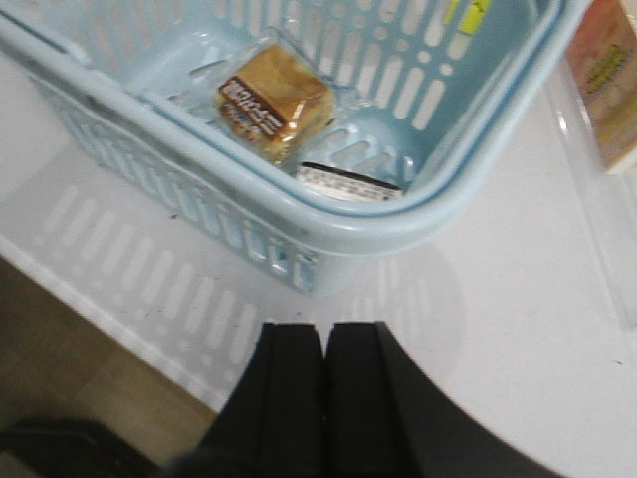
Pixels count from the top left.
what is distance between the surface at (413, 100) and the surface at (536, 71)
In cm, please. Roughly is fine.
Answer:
16
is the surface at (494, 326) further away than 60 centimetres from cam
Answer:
no
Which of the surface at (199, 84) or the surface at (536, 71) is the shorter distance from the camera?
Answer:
surface at (536, 71)
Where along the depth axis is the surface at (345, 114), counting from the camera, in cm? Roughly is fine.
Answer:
43
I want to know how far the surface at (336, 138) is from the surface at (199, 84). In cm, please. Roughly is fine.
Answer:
13
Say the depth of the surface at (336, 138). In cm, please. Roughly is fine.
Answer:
43
